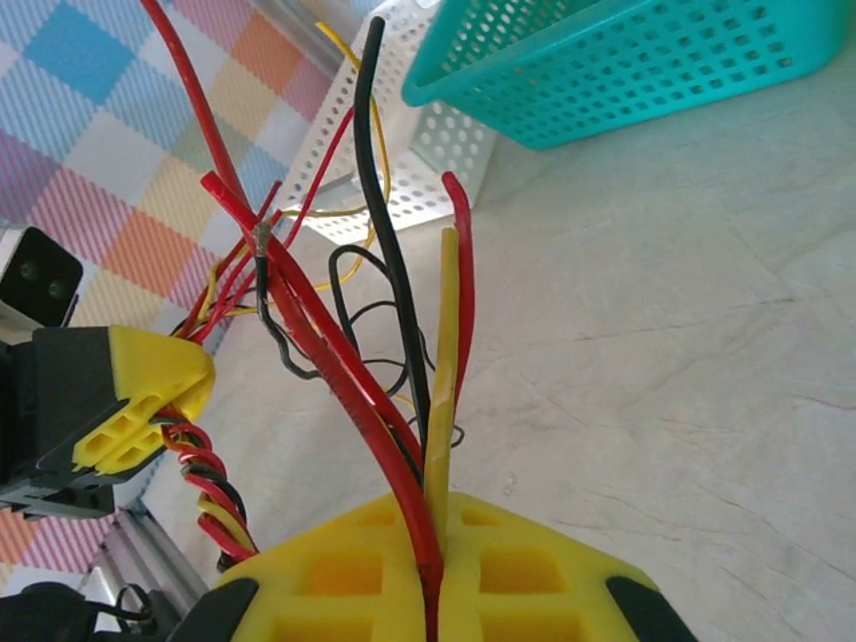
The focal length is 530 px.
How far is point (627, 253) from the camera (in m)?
0.298
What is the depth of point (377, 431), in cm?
7.4
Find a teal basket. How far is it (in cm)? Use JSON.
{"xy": [554, 72], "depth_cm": 29.5}
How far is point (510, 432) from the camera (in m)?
0.298
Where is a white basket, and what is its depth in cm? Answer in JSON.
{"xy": [432, 139], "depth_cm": 38.4}
